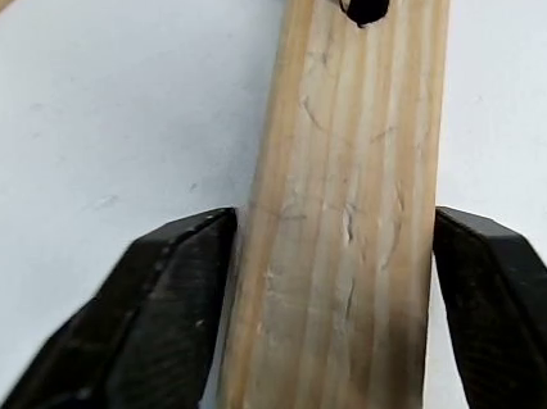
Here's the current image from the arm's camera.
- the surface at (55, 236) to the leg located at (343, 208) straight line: 0.078 m
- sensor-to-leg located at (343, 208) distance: 0.085 m
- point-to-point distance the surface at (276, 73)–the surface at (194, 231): 0.044 m
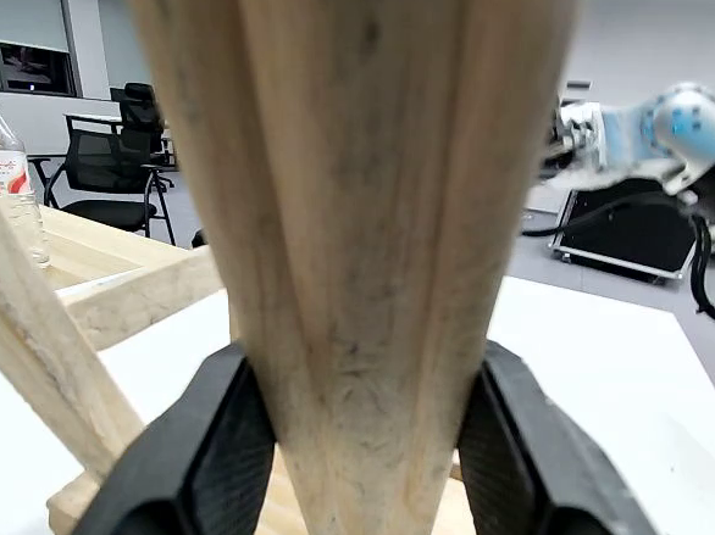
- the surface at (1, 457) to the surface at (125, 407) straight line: 0.168 m
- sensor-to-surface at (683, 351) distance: 0.481 m
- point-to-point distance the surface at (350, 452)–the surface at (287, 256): 0.047 m
